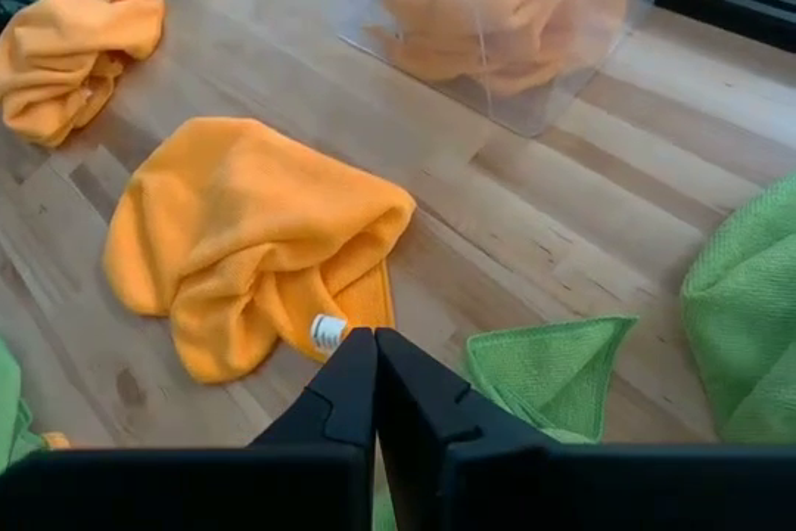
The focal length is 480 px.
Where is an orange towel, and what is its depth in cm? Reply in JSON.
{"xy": [257, 229], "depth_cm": 31.8}
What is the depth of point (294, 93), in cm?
41.6
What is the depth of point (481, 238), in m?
0.322
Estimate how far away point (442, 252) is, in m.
0.326
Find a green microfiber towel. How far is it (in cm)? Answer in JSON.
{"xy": [739, 289], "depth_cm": 23.3}
